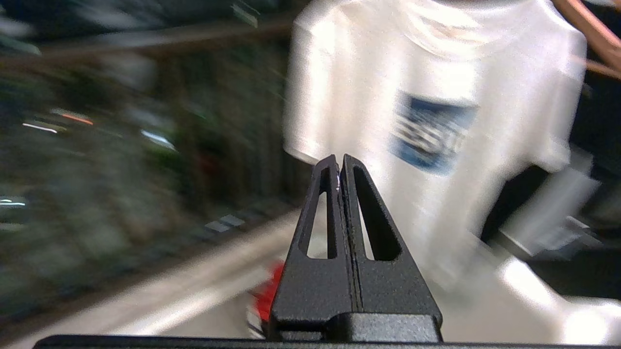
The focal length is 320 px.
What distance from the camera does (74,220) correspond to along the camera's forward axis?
0.950m

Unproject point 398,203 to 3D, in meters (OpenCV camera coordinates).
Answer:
(0.209, 0.060, 0.756)

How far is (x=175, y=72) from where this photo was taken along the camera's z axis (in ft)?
2.885

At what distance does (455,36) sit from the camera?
537mm

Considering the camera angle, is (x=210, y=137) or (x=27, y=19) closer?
(x=27, y=19)

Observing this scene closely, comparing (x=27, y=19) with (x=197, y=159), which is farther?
(x=197, y=159)

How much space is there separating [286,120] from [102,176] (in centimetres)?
60.9

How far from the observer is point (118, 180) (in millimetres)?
956

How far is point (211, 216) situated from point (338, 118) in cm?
76.6

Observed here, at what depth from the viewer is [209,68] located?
36.36 inches

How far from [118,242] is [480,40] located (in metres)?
1.171

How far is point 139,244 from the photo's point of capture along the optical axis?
1.120m

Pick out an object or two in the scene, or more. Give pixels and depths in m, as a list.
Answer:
- garment (437,112): 0.614 m

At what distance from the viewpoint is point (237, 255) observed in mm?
1289

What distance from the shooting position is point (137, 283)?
3.868 feet

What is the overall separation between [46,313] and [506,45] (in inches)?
58.76

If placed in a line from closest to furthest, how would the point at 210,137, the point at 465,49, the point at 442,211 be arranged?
the point at 465,49
the point at 442,211
the point at 210,137

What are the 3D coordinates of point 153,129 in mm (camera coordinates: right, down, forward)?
(-461, -144, 931)
